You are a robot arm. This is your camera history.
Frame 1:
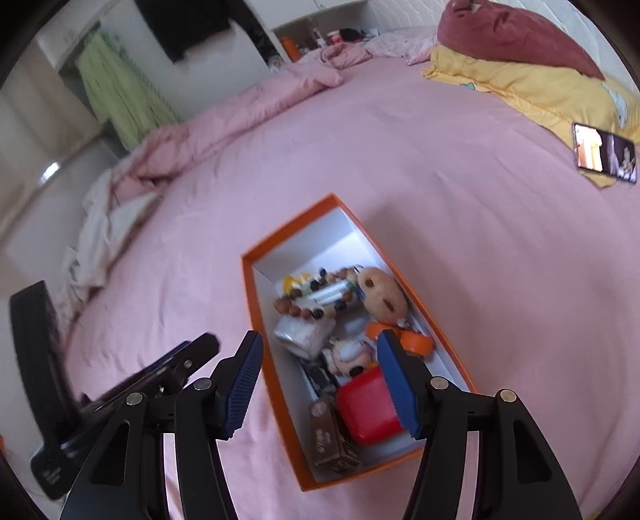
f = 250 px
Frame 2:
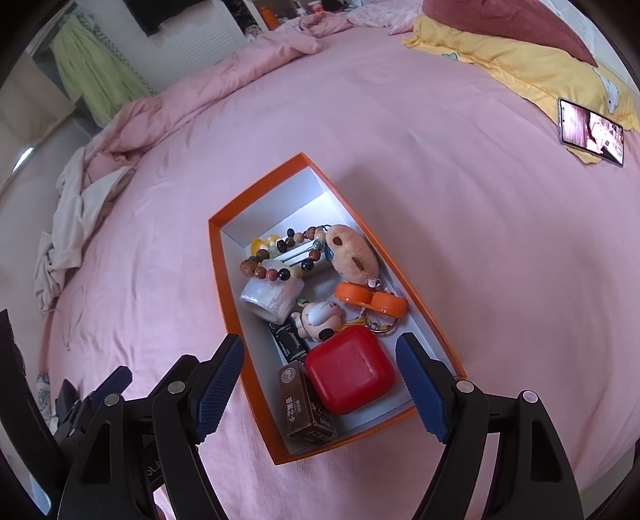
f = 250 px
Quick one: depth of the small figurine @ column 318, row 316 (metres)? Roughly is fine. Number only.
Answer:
0.19
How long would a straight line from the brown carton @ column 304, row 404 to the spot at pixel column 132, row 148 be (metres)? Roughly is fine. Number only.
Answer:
1.18
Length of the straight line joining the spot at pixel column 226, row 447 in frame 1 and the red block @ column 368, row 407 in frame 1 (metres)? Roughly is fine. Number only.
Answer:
0.18
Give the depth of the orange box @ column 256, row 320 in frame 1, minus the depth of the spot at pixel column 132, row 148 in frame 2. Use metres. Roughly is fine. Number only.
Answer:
-0.52
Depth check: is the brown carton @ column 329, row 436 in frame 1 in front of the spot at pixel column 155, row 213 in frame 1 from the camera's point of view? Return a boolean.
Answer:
true
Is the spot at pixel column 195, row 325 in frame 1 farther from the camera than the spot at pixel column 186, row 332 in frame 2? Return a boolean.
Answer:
true
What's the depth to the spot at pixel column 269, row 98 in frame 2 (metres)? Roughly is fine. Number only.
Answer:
0.50
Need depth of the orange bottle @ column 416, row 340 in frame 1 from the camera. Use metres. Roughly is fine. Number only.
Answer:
0.17
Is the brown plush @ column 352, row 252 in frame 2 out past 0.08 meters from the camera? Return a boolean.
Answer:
true
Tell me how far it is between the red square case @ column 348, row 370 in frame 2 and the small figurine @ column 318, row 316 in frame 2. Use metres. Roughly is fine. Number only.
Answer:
0.05
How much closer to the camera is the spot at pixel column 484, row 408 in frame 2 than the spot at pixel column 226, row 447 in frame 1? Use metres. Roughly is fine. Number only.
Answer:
0.15
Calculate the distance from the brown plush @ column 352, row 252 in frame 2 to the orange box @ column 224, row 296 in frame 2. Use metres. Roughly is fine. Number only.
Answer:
0.11
